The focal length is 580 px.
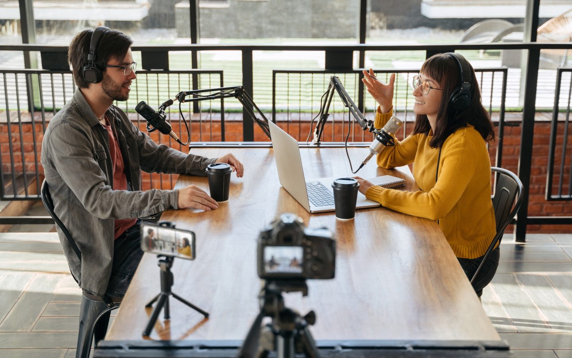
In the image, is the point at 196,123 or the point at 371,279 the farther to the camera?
the point at 196,123

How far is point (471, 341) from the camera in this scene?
1.11 meters

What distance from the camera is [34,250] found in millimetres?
3211

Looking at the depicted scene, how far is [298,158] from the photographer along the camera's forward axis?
5.46 feet

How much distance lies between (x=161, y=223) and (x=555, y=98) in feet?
9.48

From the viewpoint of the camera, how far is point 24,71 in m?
3.27

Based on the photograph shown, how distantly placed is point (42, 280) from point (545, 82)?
3.95 meters

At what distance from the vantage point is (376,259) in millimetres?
1453

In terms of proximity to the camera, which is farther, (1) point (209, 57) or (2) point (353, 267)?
(1) point (209, 57)

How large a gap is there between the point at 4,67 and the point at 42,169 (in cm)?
85

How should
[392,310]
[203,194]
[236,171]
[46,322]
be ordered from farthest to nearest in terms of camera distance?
[46,322]
[236,171]
[203,194]
[392,310]

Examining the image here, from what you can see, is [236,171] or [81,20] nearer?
[236,171]

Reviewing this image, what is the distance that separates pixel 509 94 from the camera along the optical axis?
183 inches

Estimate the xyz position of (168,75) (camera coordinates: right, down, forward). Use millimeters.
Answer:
(-733, -641, 3633)

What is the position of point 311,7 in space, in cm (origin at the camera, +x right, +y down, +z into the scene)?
(21, -138, 471)

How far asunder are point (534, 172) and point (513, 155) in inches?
8.0

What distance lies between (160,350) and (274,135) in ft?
3.28

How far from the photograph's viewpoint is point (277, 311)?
908 mm

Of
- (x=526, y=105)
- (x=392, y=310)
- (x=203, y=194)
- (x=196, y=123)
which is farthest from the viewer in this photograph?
(x=196, y=123)

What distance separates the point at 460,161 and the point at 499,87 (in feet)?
10.2

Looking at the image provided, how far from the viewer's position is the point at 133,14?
4.72 meters

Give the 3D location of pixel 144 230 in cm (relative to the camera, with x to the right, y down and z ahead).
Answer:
(-28, 10, 117)

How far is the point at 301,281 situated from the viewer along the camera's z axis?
3.14 ft
